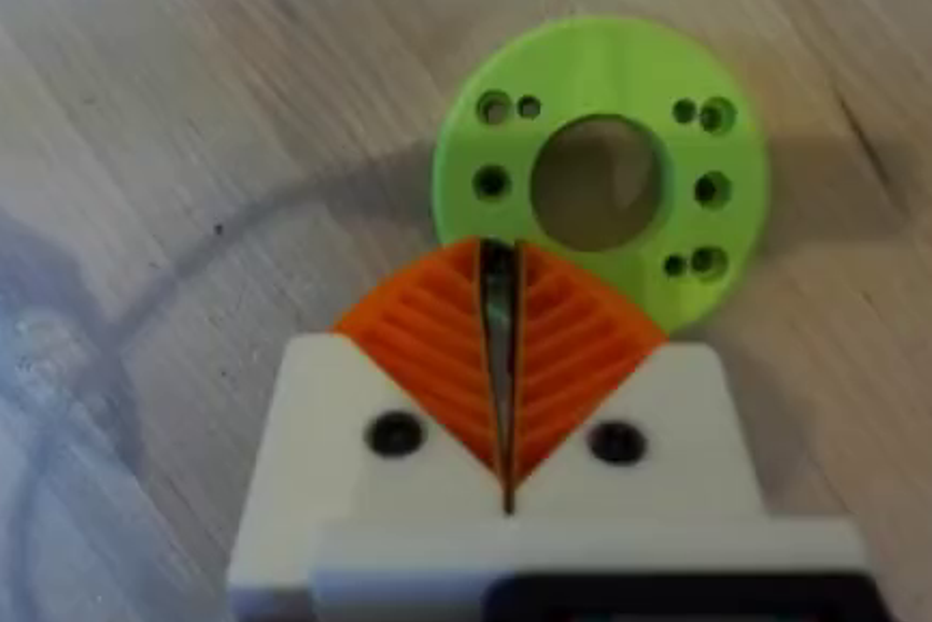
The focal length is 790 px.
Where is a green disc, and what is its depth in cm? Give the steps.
Location: (597, 67)
Edge pixels: (459, 97), (765, 218)
Apparent size = √((765 − 459)² + (218 − 97)²) = 329 px
True size ≈ 8.7 cm
Distance = focal length × true size ÷ apparent size = 790 × 8.7 ÷ 329 = 20.9 cm
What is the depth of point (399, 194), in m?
0.222
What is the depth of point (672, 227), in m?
0.205
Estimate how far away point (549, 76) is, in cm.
20.2
